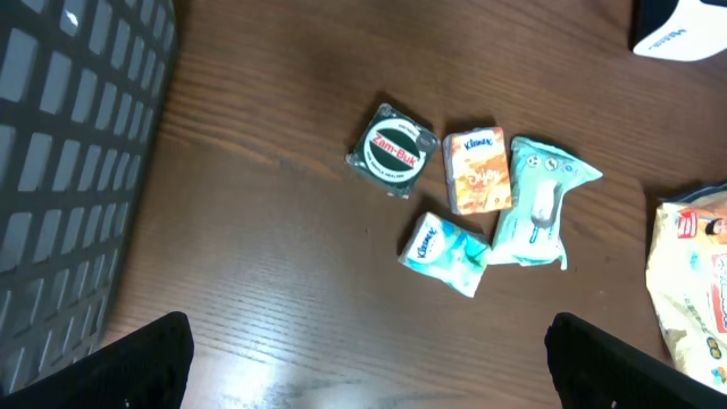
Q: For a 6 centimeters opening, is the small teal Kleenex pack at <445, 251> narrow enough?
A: yes
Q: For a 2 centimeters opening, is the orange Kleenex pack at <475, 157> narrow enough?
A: no
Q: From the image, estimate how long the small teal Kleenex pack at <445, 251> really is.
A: around 7.2 centimeters
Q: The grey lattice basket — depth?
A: Looks like 17.8 centimeters.
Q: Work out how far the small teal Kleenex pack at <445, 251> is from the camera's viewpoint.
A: 32.2 centimeters from the camera.
